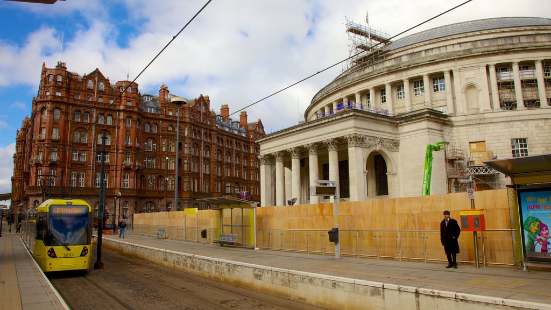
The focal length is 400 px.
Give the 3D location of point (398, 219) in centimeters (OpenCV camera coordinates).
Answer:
(505, 263, 1655)

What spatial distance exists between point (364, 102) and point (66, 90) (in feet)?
160

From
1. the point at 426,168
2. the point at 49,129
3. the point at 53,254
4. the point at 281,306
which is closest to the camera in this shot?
the point at 281,306

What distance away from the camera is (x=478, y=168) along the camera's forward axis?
128 ft

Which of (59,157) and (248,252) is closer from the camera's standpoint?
(248,252)

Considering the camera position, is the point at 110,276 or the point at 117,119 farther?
the point at 117,119

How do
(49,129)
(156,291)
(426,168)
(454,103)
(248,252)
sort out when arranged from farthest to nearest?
(49,129), (454,103), (426,168), (248,252), (156,291)

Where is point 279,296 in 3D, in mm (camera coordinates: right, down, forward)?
(122, 4277, 12203)

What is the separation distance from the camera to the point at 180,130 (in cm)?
7744

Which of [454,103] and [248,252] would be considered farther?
[454,103]

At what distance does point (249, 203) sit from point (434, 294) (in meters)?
15.0

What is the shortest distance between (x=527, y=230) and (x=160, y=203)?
69.6m

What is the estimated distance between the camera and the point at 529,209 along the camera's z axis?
38.4 ft

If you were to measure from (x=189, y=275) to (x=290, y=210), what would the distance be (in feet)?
22.6

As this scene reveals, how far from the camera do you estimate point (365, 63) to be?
53438 mm

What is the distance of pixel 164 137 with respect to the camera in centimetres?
7600

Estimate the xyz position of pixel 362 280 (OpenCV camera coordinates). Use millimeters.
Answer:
(2136, 3069, 9883)

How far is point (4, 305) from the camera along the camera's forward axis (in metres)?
9.43

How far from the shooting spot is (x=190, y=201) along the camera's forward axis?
7712 cm

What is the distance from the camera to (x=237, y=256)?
1784cm

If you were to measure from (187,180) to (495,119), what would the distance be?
179 ft

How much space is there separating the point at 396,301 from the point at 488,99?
37279mm

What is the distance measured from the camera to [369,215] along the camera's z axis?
17625 millimetres
